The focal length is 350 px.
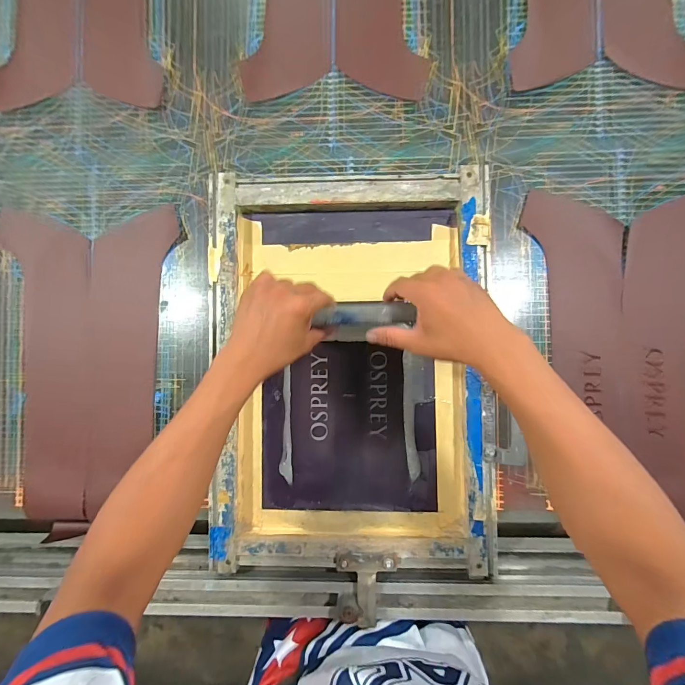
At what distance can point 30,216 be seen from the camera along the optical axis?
565 mm

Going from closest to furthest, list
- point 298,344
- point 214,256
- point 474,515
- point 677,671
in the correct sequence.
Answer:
point 677,671
point 298,344
point 474,515
point 214,256

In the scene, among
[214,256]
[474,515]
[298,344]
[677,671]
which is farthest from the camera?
[214,256]

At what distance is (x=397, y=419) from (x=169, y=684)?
1490 millimetres

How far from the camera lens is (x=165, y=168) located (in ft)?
1.84

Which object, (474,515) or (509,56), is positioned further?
(509,56)

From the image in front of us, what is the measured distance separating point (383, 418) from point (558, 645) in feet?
4.40

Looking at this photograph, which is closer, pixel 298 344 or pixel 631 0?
pixel 298 344

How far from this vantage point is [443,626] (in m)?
0.47

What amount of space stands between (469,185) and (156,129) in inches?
19.13

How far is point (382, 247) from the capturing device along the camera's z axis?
523 millimetres

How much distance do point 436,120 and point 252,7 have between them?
0.34 metres

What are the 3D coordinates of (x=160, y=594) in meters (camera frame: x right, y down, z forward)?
(-0.260, 0.362, 0.488)

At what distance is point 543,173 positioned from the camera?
0.52 meters

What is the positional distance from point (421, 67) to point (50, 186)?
1.979 ft

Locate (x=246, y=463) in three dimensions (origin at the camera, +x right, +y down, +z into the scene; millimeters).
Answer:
(-138, 178, 502)

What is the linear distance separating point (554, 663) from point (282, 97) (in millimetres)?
1801

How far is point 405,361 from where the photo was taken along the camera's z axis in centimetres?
50.0

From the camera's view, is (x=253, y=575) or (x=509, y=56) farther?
(x=509, y=56)

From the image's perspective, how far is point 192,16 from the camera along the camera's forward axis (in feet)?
1.94

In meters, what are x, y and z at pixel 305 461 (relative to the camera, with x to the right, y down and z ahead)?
(-0.053, 0.174, 0.500)

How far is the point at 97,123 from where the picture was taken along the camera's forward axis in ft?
1.92

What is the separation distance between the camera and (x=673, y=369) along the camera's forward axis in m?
0.48
